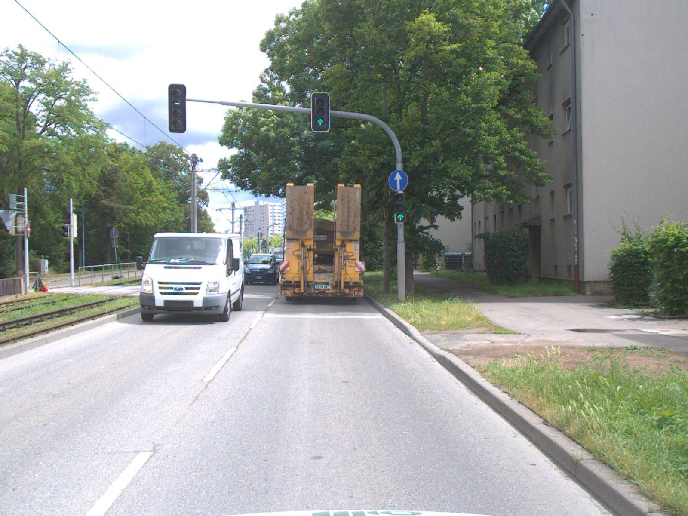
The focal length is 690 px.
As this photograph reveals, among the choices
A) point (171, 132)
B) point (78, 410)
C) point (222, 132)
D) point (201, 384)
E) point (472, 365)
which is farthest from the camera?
point (222, 132)

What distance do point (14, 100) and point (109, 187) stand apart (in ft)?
53.8

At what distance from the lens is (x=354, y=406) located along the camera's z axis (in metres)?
7.18

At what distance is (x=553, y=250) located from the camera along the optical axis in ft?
86.7

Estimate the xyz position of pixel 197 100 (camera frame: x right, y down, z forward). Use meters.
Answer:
(-4.25, -4.34, 20.01)

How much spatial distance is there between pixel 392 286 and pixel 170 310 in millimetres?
12384

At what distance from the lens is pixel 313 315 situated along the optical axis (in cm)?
1736

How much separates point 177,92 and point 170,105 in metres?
0.42

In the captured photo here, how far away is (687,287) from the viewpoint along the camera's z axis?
631 inches

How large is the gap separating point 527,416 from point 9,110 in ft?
147

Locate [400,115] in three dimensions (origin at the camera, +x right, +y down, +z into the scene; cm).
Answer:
(174, -425, 2166)

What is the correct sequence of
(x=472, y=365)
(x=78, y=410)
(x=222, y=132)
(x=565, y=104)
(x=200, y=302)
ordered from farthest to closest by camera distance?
(x=222, y=132) > (x=565, y=104) > (x=200, y=302) > (x=472, y=365) > (x=78, y=410)

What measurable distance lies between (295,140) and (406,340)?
15.9 meters

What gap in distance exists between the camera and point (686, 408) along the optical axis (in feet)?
18.5

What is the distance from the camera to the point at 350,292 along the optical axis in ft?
67.7

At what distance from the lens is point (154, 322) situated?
15.4 meters

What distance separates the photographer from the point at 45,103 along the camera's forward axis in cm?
4469

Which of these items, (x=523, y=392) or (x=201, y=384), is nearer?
(x=523, y=392)

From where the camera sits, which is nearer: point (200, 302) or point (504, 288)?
point (200, 302)

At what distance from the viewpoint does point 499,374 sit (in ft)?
27.1

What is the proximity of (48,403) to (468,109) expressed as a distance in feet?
49.6

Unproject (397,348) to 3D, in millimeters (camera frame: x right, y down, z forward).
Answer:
(883, 1424, 11540)

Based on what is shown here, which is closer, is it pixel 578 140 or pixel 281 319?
pixel 281 319
